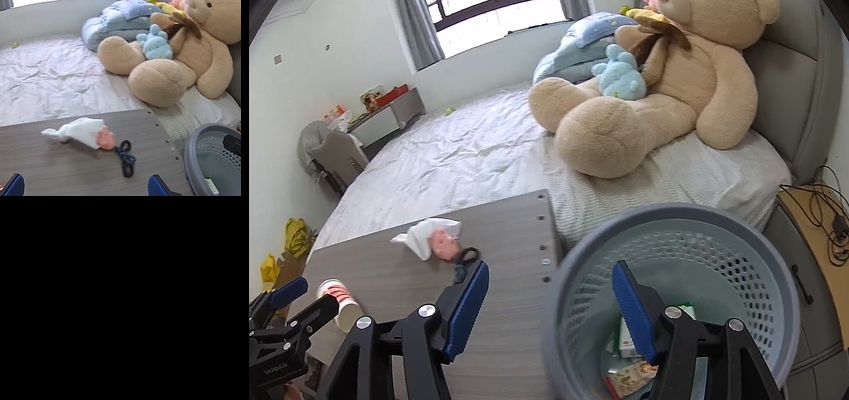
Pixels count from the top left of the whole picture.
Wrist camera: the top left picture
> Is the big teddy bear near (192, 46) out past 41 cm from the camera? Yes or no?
Yes.
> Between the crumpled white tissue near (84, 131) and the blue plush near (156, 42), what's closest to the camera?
crumpled white tissue
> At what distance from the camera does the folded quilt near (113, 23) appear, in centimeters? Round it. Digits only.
103
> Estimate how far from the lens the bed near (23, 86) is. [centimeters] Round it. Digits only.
63
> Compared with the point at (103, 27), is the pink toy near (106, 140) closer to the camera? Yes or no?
Yes.
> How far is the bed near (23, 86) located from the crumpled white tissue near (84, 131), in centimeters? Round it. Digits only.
53
